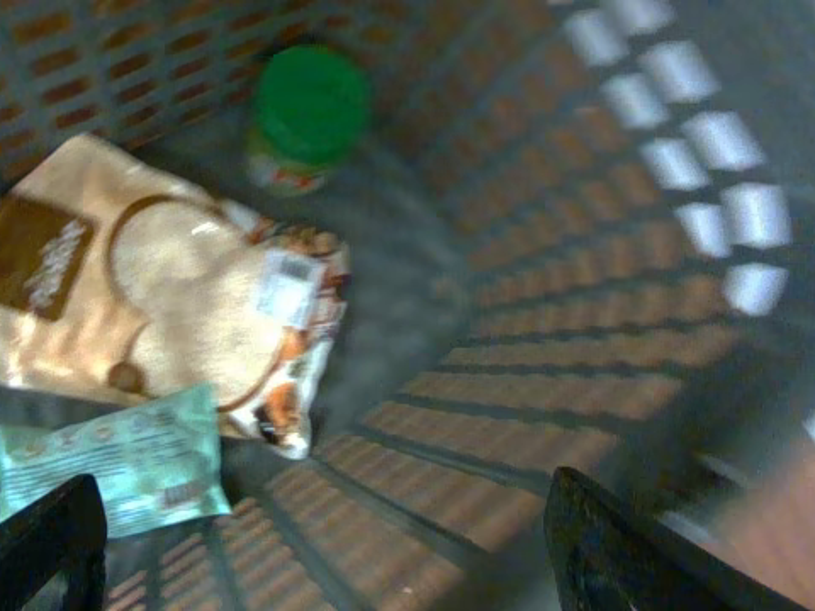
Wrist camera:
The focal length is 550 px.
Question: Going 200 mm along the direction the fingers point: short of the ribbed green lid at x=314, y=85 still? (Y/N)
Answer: Y.

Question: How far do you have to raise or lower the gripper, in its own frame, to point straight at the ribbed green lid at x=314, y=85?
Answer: Up by 46 mm.

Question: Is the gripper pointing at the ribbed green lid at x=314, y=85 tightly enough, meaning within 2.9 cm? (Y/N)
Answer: N.

